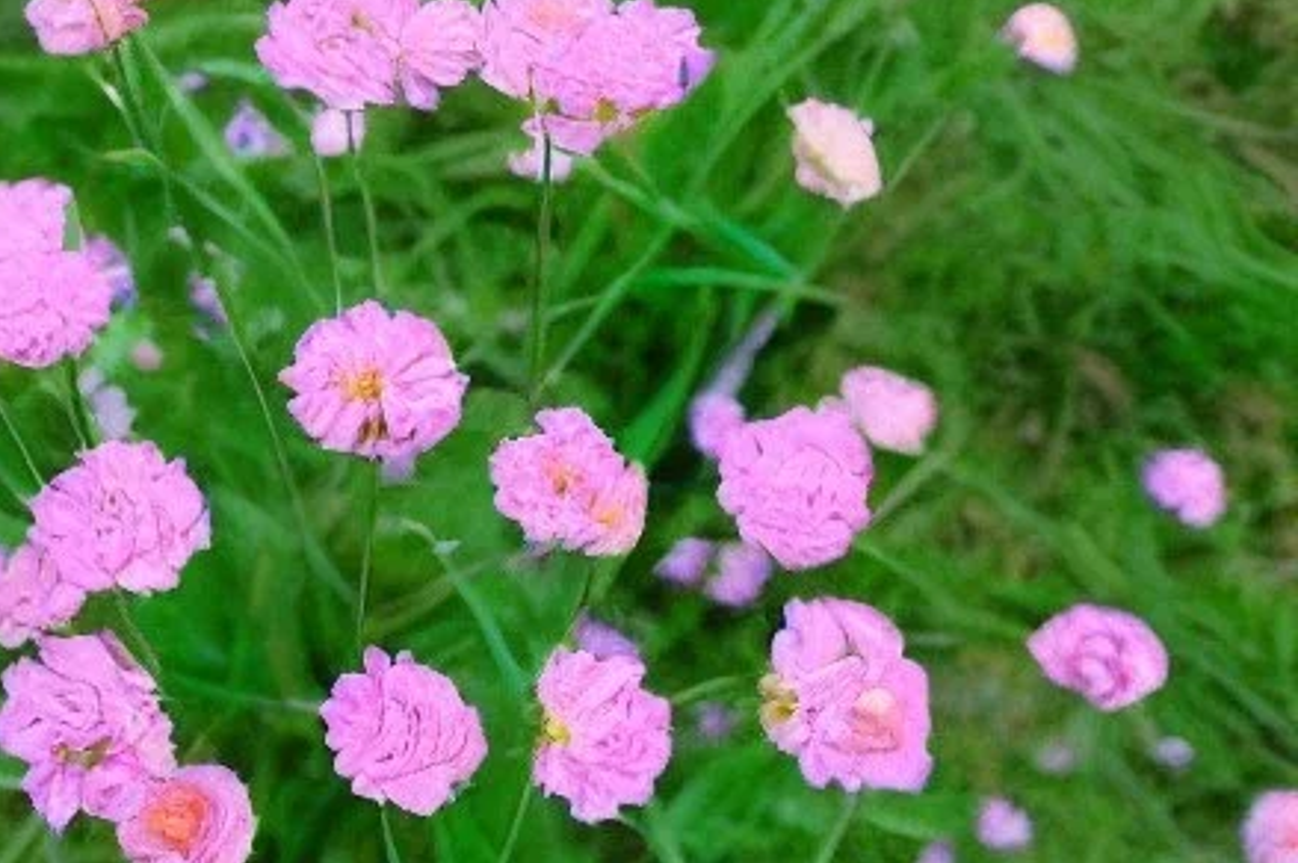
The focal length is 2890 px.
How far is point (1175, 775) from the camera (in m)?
0.575
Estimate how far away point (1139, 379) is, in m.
0.622
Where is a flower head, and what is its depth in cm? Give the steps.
Pixel: (403, 734)
Opposite edges: (341, 678), (459, 787)
Size in the image = √((459 - 341)² + (787 - 678)²) = 161 px
Real size ≈ 2.6 cm
Depth = focal length · real size / size in the image = 2890 · 2.6 / 161 = 46.7 cm
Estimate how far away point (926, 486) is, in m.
0.602
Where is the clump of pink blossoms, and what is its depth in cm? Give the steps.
Pixel: (847, 698)
Opposite edges: (793, 601), (897, 787)
Size in the image = √((897 - 793)² + (787 - 601)²) = 213 px
Real size ≈ 3.6 cm
Depth = focal length · real size / size in the image = 2890 · 3.6 / 213 = 48.8 cm
